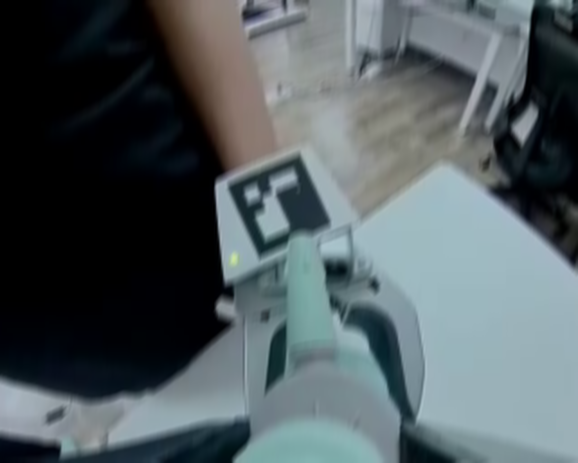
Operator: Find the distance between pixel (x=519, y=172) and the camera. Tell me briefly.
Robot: Around 92.0cm.
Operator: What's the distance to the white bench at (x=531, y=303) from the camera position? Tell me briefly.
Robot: It's roughly 32.9cm from the lens.
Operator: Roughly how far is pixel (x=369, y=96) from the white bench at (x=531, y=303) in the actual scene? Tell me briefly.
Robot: Somewhere around 198.7cm.
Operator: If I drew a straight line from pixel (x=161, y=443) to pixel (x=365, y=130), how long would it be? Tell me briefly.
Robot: They're about 188.6cm apart.
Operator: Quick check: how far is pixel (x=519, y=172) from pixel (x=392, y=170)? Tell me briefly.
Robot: 69.0cm or so.
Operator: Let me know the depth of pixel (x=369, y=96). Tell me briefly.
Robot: Estimated at 195.5cm.
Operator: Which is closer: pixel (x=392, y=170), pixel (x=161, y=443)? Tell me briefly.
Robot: Pixel (x=161, y=443), it seems.
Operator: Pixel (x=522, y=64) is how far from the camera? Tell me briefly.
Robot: Looks like 126.9cm.
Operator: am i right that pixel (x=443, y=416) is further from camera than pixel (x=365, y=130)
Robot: nope
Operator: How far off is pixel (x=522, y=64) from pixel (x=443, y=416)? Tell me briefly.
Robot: Best guess: 206.5cm.
